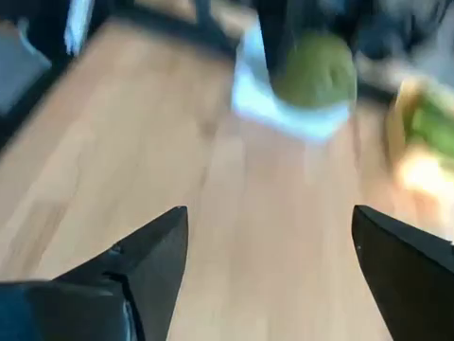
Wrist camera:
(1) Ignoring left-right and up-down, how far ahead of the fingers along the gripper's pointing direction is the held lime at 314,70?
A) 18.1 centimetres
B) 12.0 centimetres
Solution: B) 12.0 centimetres
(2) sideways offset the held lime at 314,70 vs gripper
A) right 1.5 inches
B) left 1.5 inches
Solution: A) right 1.5 inches
